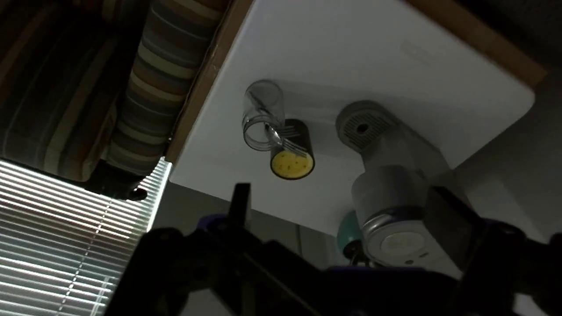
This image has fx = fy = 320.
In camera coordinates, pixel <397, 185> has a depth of 0.499 metres.
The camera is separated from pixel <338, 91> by 0.650 metres.
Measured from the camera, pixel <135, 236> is 1.142 metres away.
